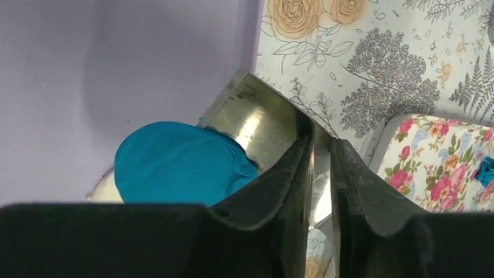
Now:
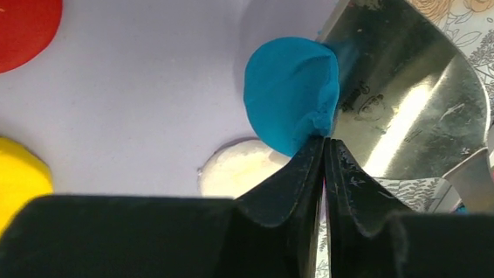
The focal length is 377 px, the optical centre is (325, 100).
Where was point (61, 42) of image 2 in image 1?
out of view
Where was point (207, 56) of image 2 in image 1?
[81, 79]
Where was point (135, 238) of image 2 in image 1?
on the gripper
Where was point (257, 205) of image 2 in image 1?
on the gripper
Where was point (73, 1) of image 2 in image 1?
out of view
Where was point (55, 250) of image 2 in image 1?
on the gripper
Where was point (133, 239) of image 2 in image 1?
on the gripper
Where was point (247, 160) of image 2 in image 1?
hidden
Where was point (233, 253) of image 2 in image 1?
on the gripper
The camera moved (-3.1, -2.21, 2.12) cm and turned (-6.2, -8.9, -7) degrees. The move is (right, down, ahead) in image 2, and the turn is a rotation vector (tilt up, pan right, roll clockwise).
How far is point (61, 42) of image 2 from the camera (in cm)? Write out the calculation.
Match in image 1: out of view, so can't triangulate
Estimated depth ~ 13.8 cm
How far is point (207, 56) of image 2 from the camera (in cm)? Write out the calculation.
Match in image 1: (81, 79)
Lens distortion: small
With the camera's turn undone = (81, 79) rotated by (6.2, 8.9, 7) degrees = (160, 17)
Parallax in x = 160 - 207 = -47 px
Pixels from centre = 160 - 325 = -165 px
Depth = (focal length * move right - pixels from centre * move ahead) / parallax = (377 * (-3.1) - (-165) * 2.12) / (-47) = (-1168.7 - (-349.8)) / (-47) = -818.9 / (-47) = 17.4 cm
